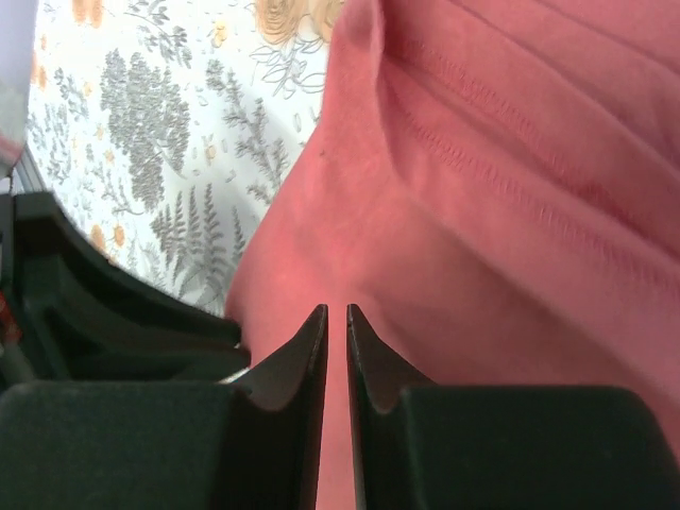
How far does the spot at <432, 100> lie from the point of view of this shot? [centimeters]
13.9 cm
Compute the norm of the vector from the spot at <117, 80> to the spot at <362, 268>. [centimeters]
29.3 cm
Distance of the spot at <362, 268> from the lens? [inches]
6.2 in
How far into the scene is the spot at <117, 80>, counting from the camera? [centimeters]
32.9 cm
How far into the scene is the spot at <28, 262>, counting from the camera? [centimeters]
13.4 cm
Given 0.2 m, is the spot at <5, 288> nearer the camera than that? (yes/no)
yes
